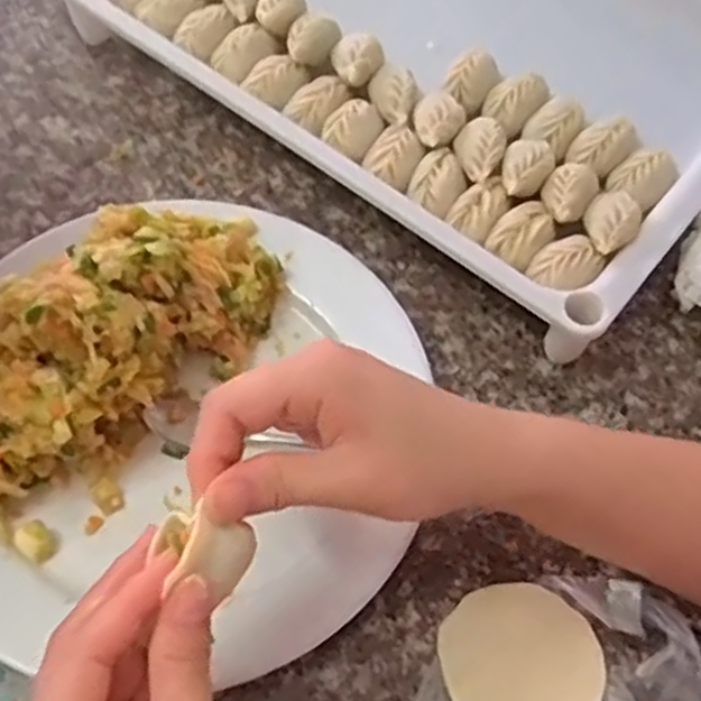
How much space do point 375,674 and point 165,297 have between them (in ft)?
0.646

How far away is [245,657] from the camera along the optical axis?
0.353 meters

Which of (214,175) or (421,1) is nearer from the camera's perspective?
(214,175)

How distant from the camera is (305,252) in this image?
1.451 feet

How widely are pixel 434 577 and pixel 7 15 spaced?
44.2 centimetres

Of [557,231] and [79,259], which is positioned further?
[557,231]

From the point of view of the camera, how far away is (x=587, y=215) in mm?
438

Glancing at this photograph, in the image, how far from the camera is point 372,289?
428mm

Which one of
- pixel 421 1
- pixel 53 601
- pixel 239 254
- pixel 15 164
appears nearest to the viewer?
pixel 53 601

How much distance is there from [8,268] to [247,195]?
138mm

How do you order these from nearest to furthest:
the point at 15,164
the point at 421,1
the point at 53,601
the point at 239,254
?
the point at 53,601 < the point at 239,254 < the point at 15,164 < the point at 421,1

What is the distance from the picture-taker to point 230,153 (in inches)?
19.72

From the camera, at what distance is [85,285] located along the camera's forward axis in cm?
36.3

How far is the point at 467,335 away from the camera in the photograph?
446mm

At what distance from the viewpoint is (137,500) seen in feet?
1.260

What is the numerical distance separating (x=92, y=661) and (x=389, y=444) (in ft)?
0.393

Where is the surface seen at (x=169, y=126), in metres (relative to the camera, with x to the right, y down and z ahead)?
(-0.109, -0.134, 0.510)

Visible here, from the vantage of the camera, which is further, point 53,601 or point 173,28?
point 173,28

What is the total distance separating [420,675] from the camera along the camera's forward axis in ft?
1.186

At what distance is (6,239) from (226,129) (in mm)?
144

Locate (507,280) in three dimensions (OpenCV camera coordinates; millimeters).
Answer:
(78, -34, 413)

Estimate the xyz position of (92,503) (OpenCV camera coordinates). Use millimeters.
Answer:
(-121, 72, 385)

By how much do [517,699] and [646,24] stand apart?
0.435m
